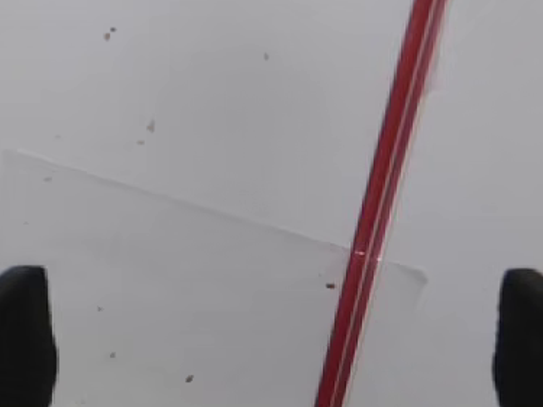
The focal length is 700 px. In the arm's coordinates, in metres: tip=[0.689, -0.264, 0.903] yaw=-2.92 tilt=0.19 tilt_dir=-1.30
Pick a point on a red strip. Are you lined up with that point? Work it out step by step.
Red strip: pixel (422, 36)
Going straight down, the gripper lands at: (275, 152)
Gap right in the picture ≈ 0.049 m
Gap up in the picture ≈ 0.040 m
Picture right, in the arm's axes = (cos(yaw), sin(yaw)) = (cos(-2.92), sin(-2.92)) = (-0.976, -0.220)
Picture up, in the arm's axes = (-sin(yaw), cos(yaw)) = (0.220, -0.976)
Move = gap right × picture right + gap up × picture up = 0.049 × (-0.976, -0.220) + 0.040 × (0.220, -0.976) = (-0.039, -0.050) m
New position = tip + move = (0.689, -0.264) + (-0.039, -0.050) = (0.650, -0.314) m
Length of the move = √((-0.039)² + (-0.050)²) = 0.063 m
Lined up (within 0.02 m)? 0.063 ≥ 0.02, so no
